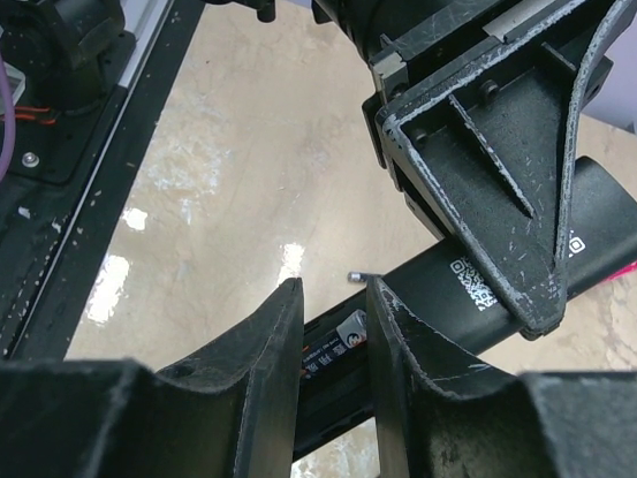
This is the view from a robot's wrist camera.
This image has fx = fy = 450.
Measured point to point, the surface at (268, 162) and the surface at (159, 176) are 115 mm apart.
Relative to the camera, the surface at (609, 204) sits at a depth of 142 mm.
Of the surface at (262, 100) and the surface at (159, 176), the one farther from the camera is the surface at (262, 100).
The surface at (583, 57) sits 147 mm from the camera.
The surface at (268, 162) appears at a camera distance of 501 mm.
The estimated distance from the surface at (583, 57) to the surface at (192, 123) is 418 mm.
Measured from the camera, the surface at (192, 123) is 493 mm away.
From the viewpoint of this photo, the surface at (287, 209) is 485 mm away.
